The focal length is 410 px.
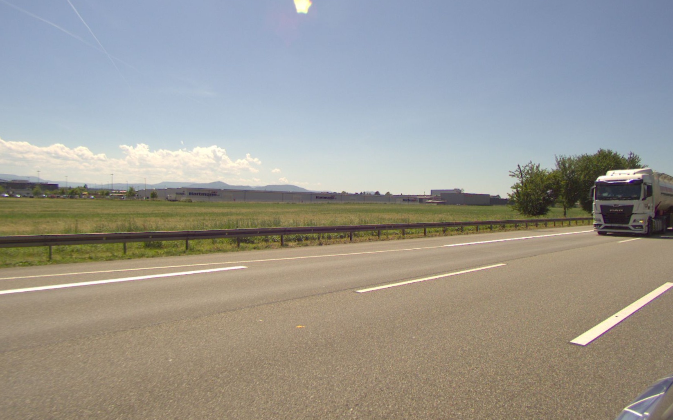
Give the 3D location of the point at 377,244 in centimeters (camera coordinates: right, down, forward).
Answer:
(159, 131, 1621)

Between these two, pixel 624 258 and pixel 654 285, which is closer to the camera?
pixel 654 285

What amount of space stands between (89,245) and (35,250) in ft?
5.67

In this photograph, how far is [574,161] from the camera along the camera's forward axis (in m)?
54.6

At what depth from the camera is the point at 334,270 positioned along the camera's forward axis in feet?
30.7

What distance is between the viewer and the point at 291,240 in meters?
18.3

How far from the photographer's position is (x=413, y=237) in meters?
20.3

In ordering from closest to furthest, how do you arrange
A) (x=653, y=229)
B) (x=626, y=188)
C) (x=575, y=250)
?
1. (x=575, y=250)
2. (x=653, y=229)
3. (x=626, y=188)

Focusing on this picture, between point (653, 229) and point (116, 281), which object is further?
point (653, 229)

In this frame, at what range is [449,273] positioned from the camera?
920 cm

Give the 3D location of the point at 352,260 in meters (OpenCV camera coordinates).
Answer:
(0.42, 1.34, 11.10)

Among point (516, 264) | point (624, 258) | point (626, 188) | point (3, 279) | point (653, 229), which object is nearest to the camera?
point (3, 279)

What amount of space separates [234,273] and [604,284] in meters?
7.40

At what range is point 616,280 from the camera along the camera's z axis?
27.9ft

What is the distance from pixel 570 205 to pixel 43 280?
193 ft

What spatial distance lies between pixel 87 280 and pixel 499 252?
11738 mm

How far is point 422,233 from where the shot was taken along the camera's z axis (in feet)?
71.4

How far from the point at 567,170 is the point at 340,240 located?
49664mm

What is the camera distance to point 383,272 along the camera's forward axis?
363 inches

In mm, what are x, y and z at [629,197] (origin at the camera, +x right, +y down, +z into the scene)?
(16390, -707, 23912)

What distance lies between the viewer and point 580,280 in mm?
8574

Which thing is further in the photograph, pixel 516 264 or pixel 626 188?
pixel 626 188

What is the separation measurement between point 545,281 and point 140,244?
12770 mm
